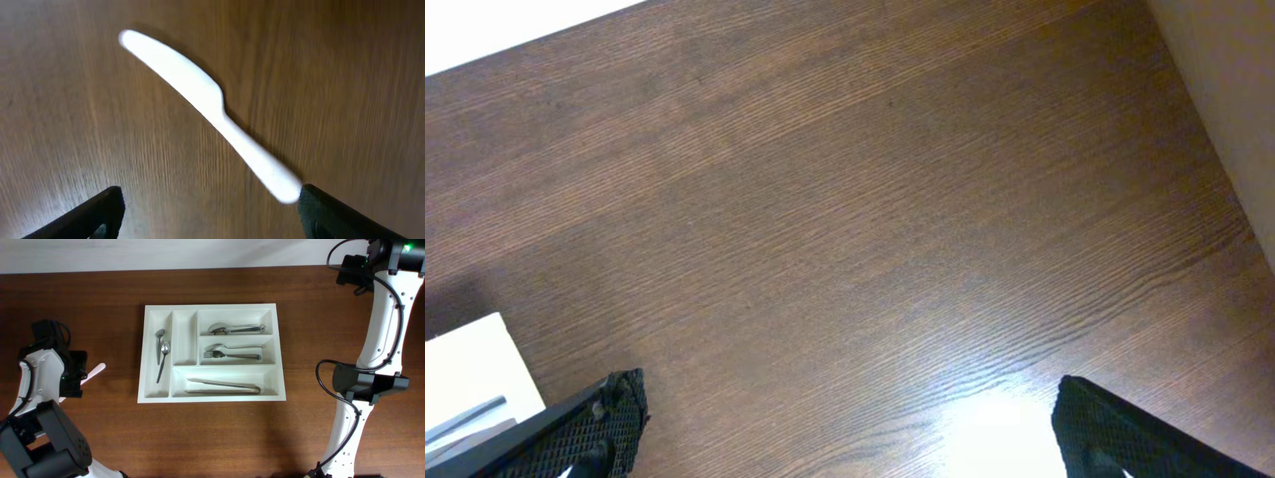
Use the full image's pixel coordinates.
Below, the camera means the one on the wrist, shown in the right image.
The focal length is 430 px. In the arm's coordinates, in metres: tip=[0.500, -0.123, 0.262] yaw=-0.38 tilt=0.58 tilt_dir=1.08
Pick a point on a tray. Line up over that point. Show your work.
Tray: pixel (465, 372)
Where the gripper would land: (823, 327)
Error right in the image ≈ -0.260 m
Error up in the image ≈ -0.034 m
Image right, in the arm's axes = (cos(yaw), sin(yaw)) = (cos(-0.38), sin(-0.38)) = (0.929, -0.371)
Image up, in the arm's axes = (-sin(yaw), cos(yaw)) = (0.371, 0.929)
Move = error right * image right + error up * image up = -0.260 * (0.929, -0.371) + (-0.034) * (0.371, 0.929) = (-0.254, 0.065) m
Target = tip + move = (0.500, -0.123) + (-0.254, 0.065) = (0.246, -0.058) m
Length of the move = sqrt((-0.254)^2 + 0.065^2) = 0.262 m
Already lined up (within 0.02 m)? 0.262 >= 0.02, so no
